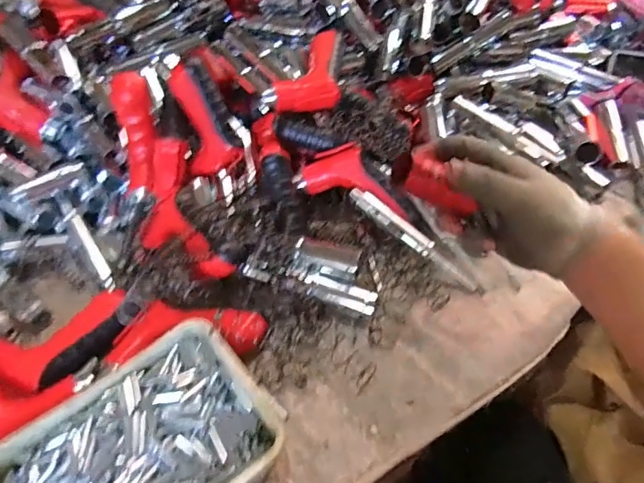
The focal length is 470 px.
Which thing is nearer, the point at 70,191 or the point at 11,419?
the point at 11,419

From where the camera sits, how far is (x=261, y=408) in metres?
0.369

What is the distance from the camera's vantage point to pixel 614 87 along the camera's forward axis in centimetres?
61.8

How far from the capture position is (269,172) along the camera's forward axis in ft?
1.592

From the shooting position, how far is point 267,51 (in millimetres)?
561

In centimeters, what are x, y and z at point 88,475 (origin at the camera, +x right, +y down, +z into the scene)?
(-16.1, 16.2, 33.9)

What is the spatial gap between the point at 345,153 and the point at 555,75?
348 mm

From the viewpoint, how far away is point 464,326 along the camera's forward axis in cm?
43.3

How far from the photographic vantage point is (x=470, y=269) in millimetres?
459

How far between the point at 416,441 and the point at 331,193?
0.848 feet

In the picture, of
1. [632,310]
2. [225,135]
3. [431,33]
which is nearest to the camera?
[632,310]

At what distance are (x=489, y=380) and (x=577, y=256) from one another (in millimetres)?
139

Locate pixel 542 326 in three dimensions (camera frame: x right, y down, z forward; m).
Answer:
(0.204, 0.078, 0.431)

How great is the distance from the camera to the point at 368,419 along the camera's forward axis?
384 mm

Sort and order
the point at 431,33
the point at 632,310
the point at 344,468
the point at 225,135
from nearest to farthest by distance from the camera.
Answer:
1. the point at 632,310
2. the point at 344,468
3. the point at 225,135
4. the point at 431,33

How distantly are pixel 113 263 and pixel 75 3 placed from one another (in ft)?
1.169

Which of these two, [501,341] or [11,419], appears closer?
[11,419]

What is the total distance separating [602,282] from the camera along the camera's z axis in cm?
31.7

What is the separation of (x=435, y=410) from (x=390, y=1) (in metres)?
0.490

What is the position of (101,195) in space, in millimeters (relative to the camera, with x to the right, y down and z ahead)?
(-245, -52, 532)

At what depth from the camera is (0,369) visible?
0.391 metres

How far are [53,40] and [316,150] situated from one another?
33.4 centimetres

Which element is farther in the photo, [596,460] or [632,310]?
[596,460]
